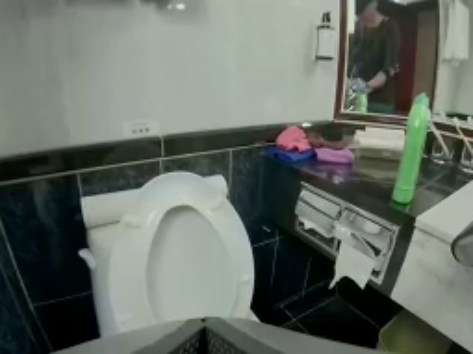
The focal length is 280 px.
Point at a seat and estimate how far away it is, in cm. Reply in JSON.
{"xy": [177, 189], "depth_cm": 59.3}
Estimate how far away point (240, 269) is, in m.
0.663
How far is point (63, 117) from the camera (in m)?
0.637
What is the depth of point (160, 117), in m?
0.744
